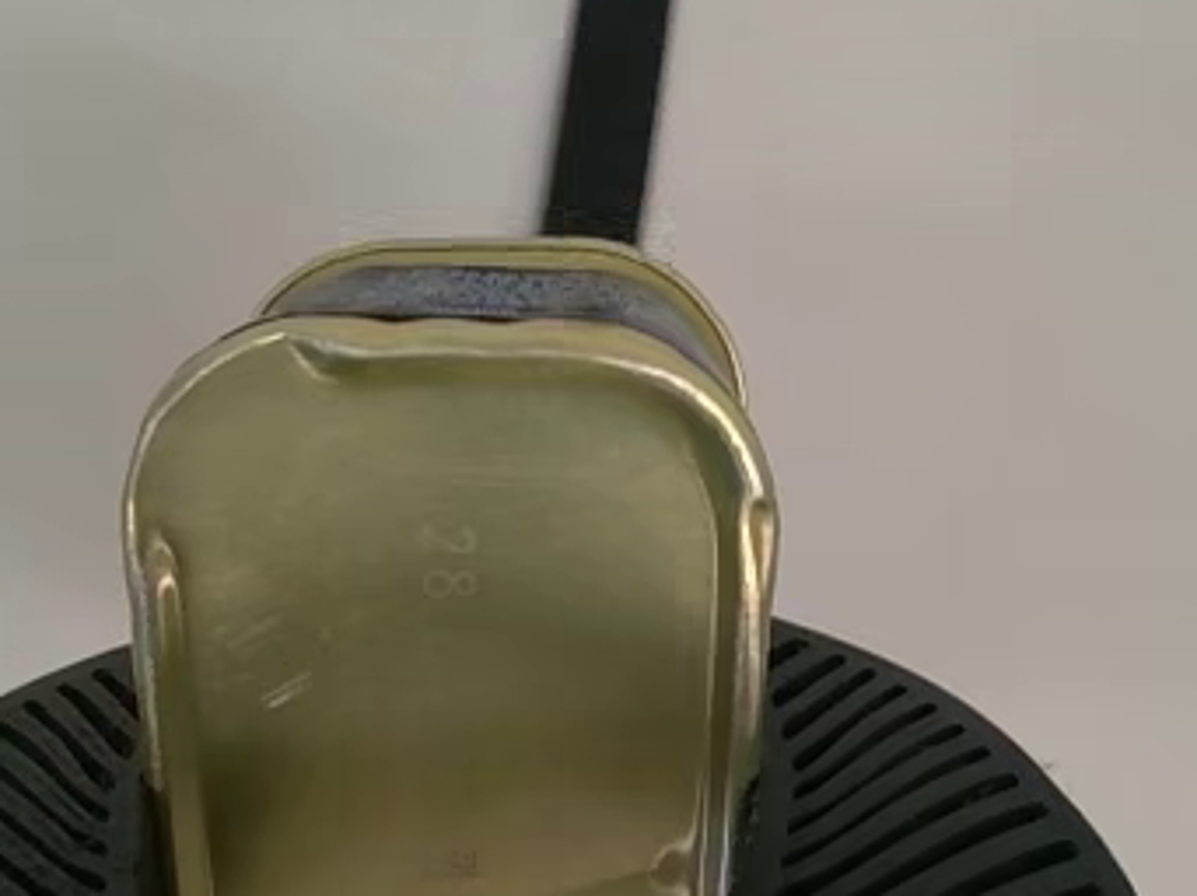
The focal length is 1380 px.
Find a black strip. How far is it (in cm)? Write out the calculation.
Position in the image: (614, 78)
Edge pixels: (580, 18), (667, 31)
Span in pixels = √((667 - 580)² + (31 - 18)²) = 88 px
Real span ≈ 2.1 cm
Depth = focal length × real span / span in pixels = 1380 × 2.1 / 88 = 32.9 cm
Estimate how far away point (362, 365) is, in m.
0.092
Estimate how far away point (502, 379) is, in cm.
9.3
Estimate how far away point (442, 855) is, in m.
0.103
